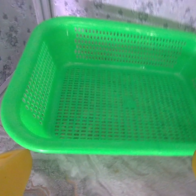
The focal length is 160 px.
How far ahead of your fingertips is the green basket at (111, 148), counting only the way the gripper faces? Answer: around 6.9 centimeters
